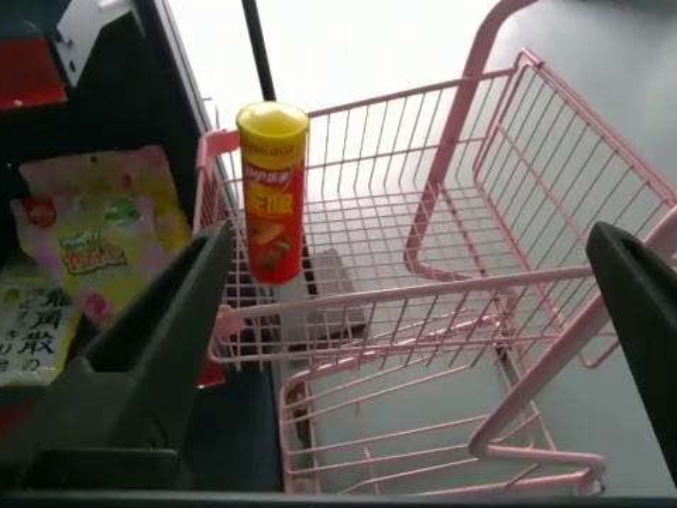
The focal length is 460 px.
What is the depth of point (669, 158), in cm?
189.3
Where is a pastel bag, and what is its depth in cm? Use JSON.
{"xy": [100, 225], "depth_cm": 54.7}
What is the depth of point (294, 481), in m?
0.91
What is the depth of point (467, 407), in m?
1.11
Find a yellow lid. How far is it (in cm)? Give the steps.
Pixel: (272, 119)
Endpoints: (237, 120), (308, 120)
Apparent size = 308 - 237 = 71 px
Real size ~ 6.6 cm
Distance = focal length * real size / apparent size = 460 * 6.6 / 71 = 42.8 cm
